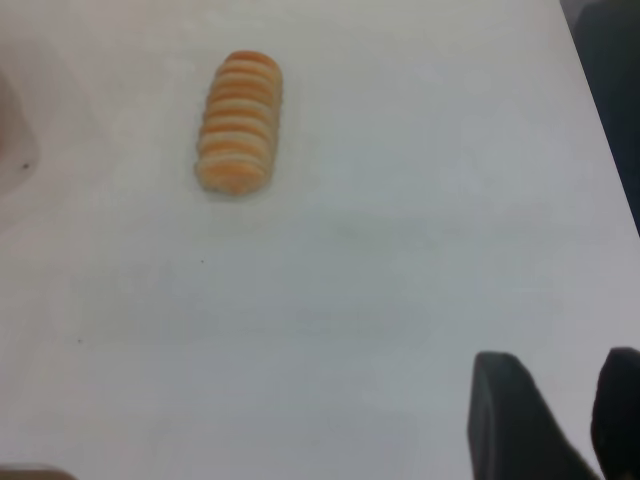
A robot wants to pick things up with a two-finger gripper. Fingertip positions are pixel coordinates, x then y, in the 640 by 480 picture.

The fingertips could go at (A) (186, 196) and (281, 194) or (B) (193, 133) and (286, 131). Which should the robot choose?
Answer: B

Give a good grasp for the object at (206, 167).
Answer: [[192, 125], [289, 133]]

